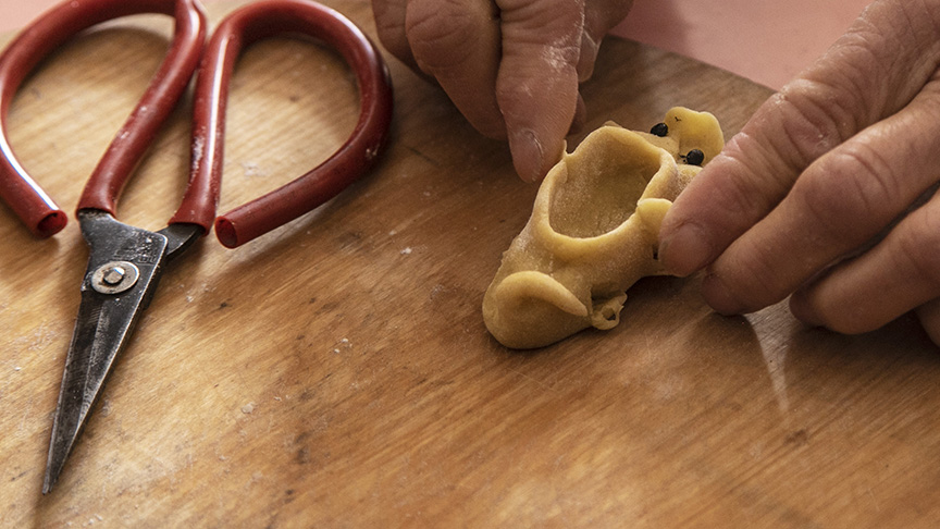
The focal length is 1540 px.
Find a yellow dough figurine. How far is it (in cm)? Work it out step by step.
Pixel: (596, 230)
Endpoints: (503, 342), (693, 112)
Span in the image = √((693 − 503)² + (342 − 112)²) = 298 px
Actual span ≈ 7.2 cm
Distance = focal length × actual span / span in the image = 1540 × 7.2 / 298 = 37.2 cm
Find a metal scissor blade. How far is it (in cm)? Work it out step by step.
Pixel: (102, 327)
Endpoints: (45, 491), (136, 230)
Span in the image = √((136 − 45)² + (491 − 230)²) = 276 px
Actual span ≈ 6.6 cm
Distance = focal length × actual span / span in the image = 1540 × 6.6 / 276 = 36.8 cm
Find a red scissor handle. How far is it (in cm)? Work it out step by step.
Pixel: (215, 117)
Endpoints: (221, 240), (335, 14)
Span in the image = √((335 − 221)² + (240 − 14)²) = 253 px
Actual span ≈ 6.9 cm
Distance = focal length × actual span / span in the image = 1540 × 6.9 / 253 = 42.0 cm
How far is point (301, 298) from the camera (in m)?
0.38
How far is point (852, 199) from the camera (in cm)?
34.7
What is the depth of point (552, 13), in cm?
39.2
